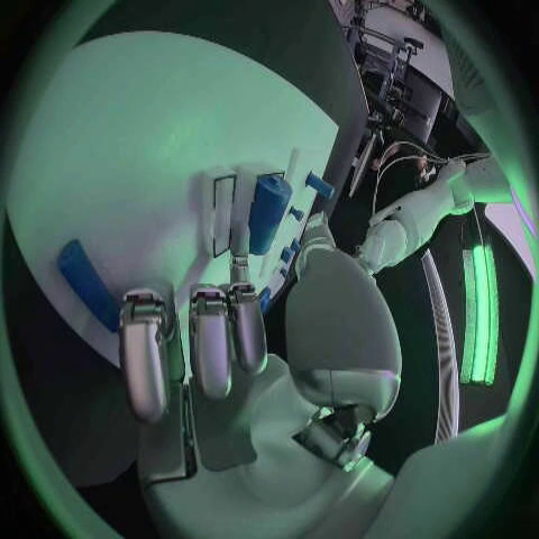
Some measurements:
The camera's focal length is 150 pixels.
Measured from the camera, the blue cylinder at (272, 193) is 0.109 meters away.
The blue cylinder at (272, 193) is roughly 0.027 meters across.
